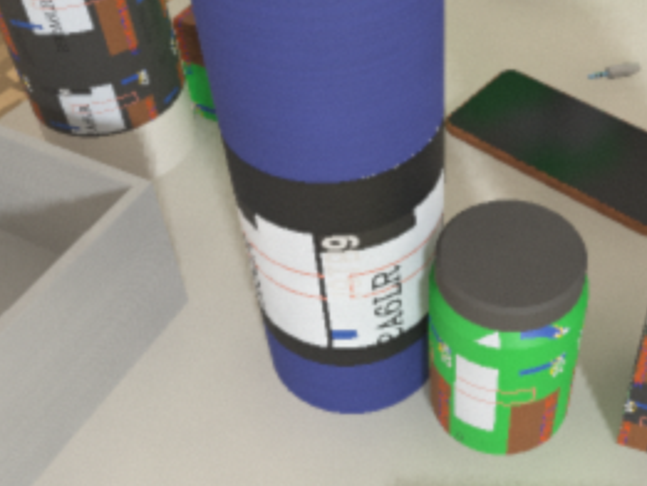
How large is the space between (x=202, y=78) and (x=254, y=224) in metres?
0.23

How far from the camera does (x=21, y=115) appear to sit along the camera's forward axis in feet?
2.04

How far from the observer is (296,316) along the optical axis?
0.40m

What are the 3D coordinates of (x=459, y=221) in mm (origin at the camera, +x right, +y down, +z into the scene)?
(56, -9, 377)

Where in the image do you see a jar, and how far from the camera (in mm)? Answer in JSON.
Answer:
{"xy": [504, 323], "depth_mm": 350}

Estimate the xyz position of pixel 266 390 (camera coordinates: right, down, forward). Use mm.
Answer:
(-27, 72, 462)

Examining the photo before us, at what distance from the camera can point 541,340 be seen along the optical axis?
0.36 m

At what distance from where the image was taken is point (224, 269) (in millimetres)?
517

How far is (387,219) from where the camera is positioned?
353 mm

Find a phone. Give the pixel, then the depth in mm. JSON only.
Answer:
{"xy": [573, 150], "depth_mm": 543}

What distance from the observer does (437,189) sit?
37.0 centimetres

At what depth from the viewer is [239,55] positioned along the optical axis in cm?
30.2

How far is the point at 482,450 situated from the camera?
0.42 meters
